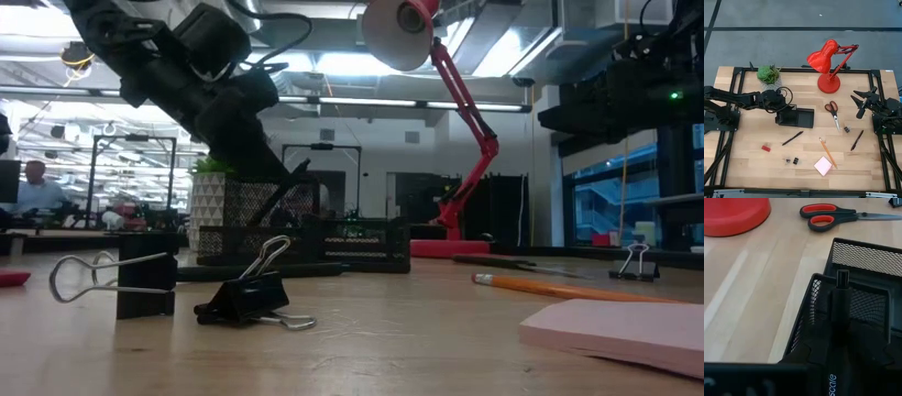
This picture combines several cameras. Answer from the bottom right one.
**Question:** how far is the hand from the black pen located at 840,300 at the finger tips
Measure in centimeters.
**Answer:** About 2.3 centimeters.

